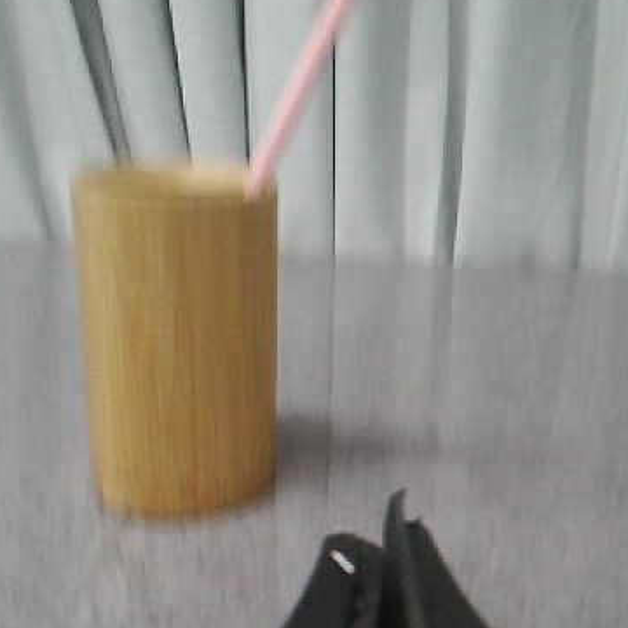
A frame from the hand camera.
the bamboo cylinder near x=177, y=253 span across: 7.6 cm
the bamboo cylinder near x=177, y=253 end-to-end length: 15.1 cm
